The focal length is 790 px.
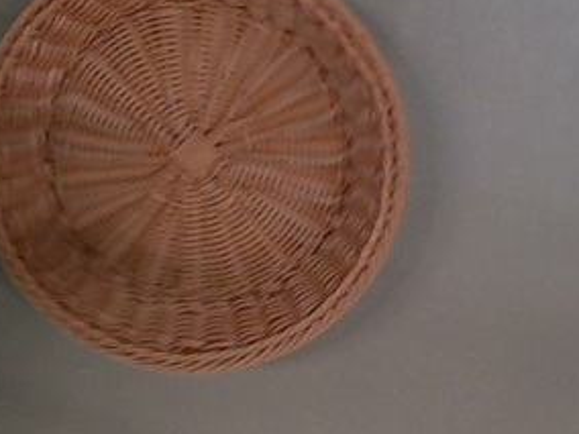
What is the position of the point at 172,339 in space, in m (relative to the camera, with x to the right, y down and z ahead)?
(-0.081, 0.084, 0.560)

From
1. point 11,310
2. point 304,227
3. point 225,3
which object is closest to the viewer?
point 225,3

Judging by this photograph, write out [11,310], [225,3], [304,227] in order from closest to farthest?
[225,3], [304,227], [11,310]

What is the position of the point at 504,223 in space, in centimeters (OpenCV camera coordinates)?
(15.7, 0.4, 57.6)

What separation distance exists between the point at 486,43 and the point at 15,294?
394 millimetres

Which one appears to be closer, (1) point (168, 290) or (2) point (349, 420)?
(1) point (168, 290)

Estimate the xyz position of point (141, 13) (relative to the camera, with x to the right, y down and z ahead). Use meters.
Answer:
(-0.101, -0.140, 0.533)

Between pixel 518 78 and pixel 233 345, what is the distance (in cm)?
27.4

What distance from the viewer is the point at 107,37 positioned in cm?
54.0

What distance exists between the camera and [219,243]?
572 mm

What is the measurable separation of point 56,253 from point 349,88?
0.238m

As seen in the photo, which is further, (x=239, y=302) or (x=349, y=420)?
(x=349, y=420)

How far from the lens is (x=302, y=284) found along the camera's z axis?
0.558 metres

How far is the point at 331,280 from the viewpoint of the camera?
545 mm

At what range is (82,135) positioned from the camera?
56.1cm

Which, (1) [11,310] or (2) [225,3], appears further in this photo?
(1) [11,310]

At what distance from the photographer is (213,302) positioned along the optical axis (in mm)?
574

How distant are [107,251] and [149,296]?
0.045 metres

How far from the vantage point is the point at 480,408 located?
60.9 cm

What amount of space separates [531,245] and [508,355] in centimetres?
8.6

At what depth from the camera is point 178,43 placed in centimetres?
54.2

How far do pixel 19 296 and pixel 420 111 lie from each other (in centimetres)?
33.0

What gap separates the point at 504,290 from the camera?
587 mm
